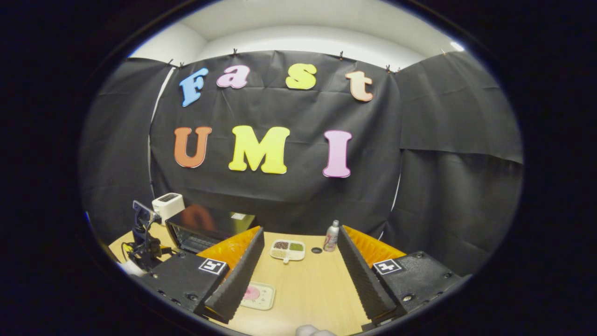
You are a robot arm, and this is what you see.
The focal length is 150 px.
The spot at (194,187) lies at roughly 790 millimeters from the camera.
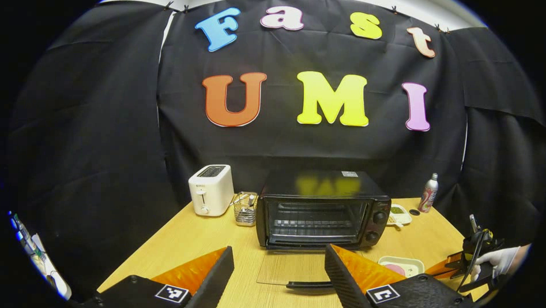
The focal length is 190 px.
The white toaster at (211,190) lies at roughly 565 millimeters from the camera.
